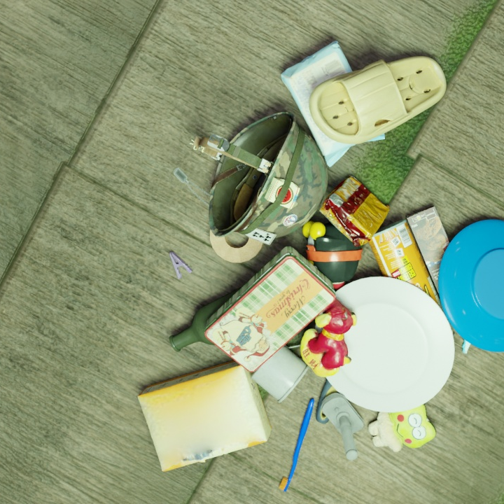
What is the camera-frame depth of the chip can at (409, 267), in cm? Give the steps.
Edges: (401, 220), (437, 304)
Actual size across the line of sight ≈ 15.7 cm
Size in pixels = √((437 − 401)² + (304 − 220)²) = 91 px
Focal length ≈ 640 px
Depth = focal length × actual size / size in pixels = 640 × 15.7 / 91 = 110.4 cm
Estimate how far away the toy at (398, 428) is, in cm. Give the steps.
Edges: (372, 439), (435, 428)
Actual size across the line of sight ≈ 11.4 cm
Size in pixels = √((435 − 372)² + (439 − 428)²) = 64 px
Depth = focal length × actual size / size in pixels = 640 × 11.4 / 64 = 114.0 cm
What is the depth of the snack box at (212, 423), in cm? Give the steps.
Edges: (149, 433), (261, 397)
Actual size across the line of sight ≈ 20.6 cm
Size in pixels = √((261 − 149)² + (433 − 397)²) = 118 px
Depth = focal length × actual size / size in pixels = 640 × 20.6 / 118 = 111.7 cm
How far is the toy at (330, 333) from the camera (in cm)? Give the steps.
Edges: (304, 362), (355, 315)
Actual size across the line of sight ≈ 11.5 cm
Size in pixels = √((355 − 304)² + (362 − 315)²) = 69 px
Depth = focal length × actual size / size in pixels = 640 × 11.5 / 69 = 106.7 cm
